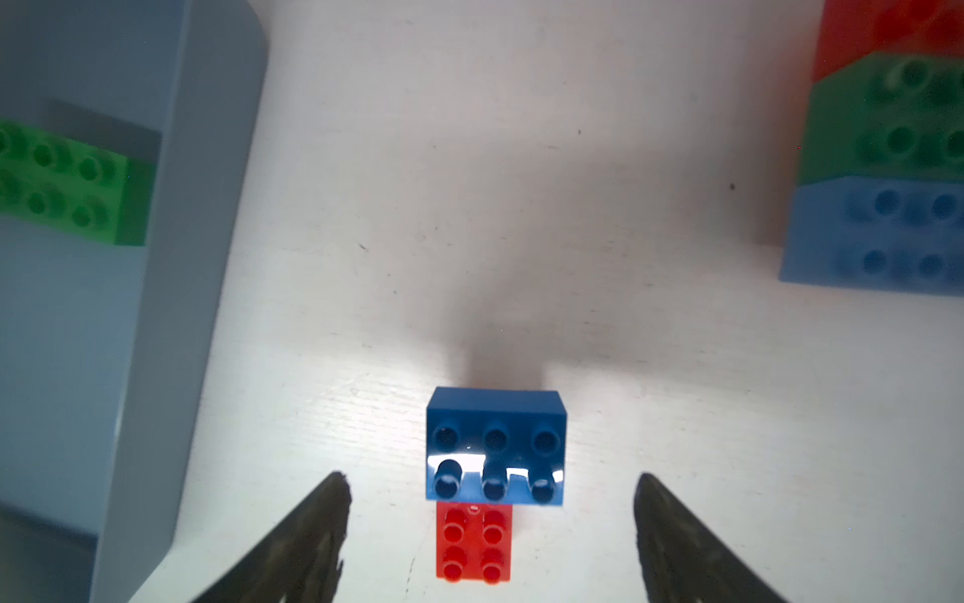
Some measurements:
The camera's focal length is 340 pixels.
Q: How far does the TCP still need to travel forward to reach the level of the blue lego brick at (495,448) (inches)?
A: 0.7 in
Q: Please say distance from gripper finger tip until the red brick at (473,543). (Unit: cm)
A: 6.3 cm
